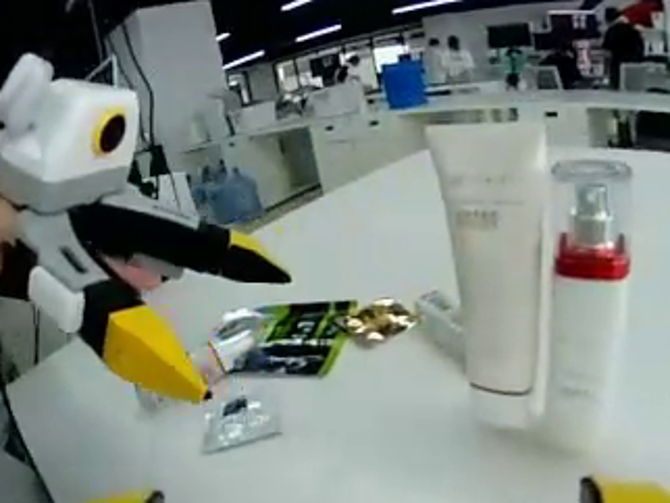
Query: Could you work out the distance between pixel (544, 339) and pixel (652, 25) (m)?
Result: 5.912 m
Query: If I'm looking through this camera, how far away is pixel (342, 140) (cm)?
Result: 299.5 cm
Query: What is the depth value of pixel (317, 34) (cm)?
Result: 550.6 cm
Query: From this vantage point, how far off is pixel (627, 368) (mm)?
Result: 261 mm
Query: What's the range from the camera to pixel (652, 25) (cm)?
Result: 378.3 cm
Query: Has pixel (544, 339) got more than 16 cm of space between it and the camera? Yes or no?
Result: yes
